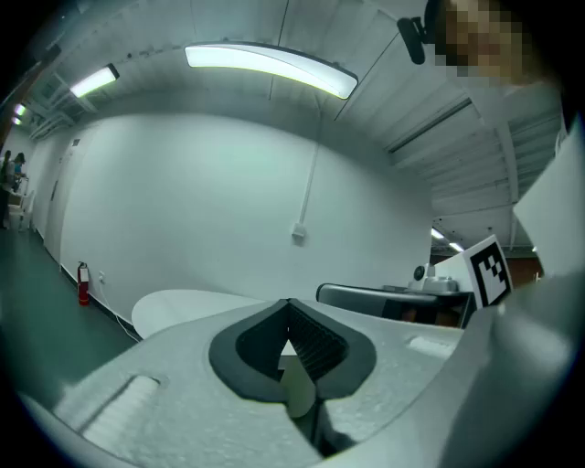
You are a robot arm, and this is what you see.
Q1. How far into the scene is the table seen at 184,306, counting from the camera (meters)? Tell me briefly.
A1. The depth is 0.56 metres.

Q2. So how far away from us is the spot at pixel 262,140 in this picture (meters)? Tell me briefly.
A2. The depth is 1.01 metres.

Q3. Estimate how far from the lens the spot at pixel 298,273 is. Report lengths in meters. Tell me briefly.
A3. It's 1.02 metres away.

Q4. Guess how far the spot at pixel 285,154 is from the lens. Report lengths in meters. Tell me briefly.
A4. About 1.04 metres.

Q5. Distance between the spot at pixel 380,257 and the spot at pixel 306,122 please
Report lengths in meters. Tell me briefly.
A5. Somewhere around 1.48 metres.

